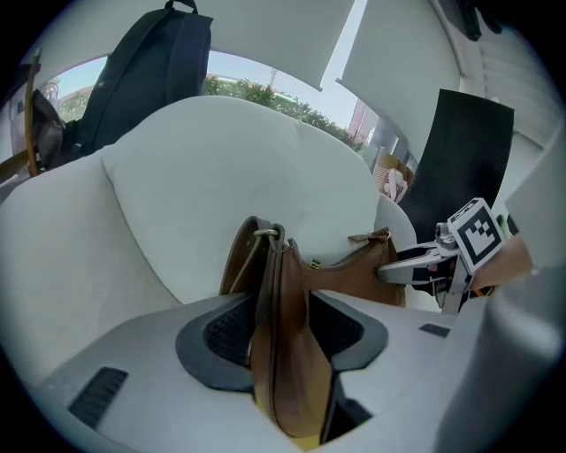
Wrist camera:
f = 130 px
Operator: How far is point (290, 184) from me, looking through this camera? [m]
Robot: I'd estimate 0.162 metres.
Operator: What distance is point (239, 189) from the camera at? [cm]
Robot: The camera is 12.6 centimetres from point (239, 189).
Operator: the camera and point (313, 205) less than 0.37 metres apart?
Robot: yep
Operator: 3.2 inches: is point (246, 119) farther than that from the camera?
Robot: yep
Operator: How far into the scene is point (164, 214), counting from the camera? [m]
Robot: Roughly 0.090 metres from the viewpoint.
